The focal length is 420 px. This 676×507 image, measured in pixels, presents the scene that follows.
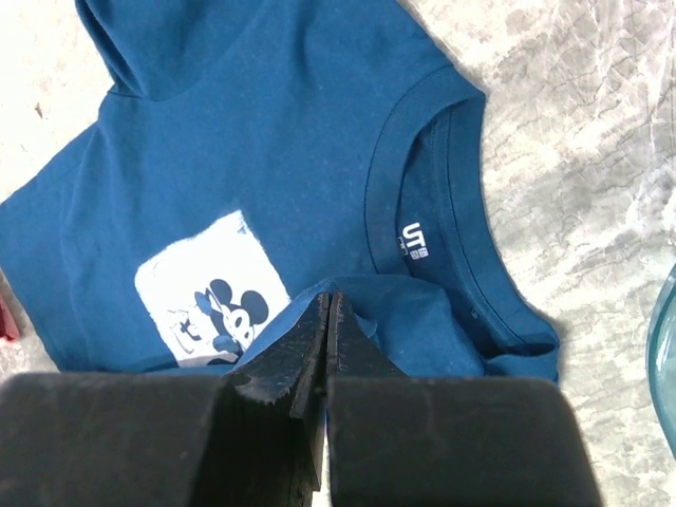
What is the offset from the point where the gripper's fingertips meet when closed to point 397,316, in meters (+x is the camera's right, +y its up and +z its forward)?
(0.037, -0.022, 0.110)

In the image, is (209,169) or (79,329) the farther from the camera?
(79,329)

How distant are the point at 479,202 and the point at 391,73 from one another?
87mm

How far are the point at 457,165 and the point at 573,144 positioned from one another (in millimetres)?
58

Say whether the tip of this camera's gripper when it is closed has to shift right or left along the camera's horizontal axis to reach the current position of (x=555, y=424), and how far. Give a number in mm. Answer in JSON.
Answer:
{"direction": "right", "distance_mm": 21}

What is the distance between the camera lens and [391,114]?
0.236 m

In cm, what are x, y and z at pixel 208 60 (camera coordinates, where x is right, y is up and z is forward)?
(-9.3, 12.8, 27.8)

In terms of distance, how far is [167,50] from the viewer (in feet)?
0.904

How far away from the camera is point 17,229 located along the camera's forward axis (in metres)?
0.492

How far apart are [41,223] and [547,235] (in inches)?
20.06

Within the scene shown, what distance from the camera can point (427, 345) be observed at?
0.882ft

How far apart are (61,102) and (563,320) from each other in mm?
451

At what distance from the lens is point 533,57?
0.665 ft

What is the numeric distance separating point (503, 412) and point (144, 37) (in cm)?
31.9

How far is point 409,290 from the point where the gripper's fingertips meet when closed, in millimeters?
113

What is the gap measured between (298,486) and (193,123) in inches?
11.43

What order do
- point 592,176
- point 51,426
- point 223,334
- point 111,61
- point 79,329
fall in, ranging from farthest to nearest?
point 79,329
point 223,334
point 111,61
point 592,176
point 51,426

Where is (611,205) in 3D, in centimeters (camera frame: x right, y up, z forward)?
(13.4, 2.3, 20.8)

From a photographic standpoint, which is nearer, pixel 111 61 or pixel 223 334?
pixel 111 61

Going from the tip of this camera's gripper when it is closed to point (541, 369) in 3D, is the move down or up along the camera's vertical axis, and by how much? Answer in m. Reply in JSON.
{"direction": "down", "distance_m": 0.049}

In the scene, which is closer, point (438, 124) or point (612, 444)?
point (438, 124)

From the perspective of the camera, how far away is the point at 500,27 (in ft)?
0.673

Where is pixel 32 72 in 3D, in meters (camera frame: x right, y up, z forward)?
(-0.295, 0.168, 0.386)

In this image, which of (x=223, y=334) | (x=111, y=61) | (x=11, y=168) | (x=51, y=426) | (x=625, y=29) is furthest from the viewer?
(x=11, y=168)

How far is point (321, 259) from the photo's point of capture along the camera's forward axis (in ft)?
0.979

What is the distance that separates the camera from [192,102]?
11.76 inches

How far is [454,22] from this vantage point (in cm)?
21.3
